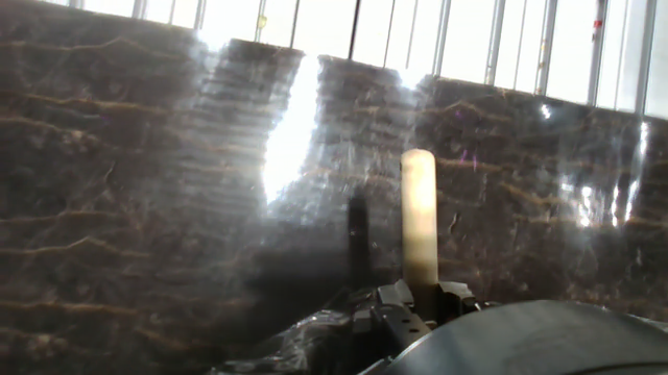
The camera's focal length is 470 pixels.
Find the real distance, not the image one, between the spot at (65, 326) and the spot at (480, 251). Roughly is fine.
12 inches
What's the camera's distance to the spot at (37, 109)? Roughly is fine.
13 inches
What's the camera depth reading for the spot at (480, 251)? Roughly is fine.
15 inches
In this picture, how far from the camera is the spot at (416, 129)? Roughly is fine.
15 inches
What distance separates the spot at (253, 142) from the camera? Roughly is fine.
14 inches
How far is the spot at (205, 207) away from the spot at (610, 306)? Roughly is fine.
13 inches
